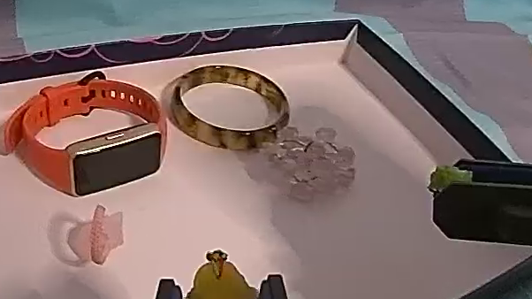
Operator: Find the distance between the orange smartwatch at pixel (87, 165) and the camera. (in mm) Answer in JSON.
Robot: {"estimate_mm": 218}
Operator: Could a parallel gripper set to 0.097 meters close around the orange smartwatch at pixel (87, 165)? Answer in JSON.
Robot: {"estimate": true}
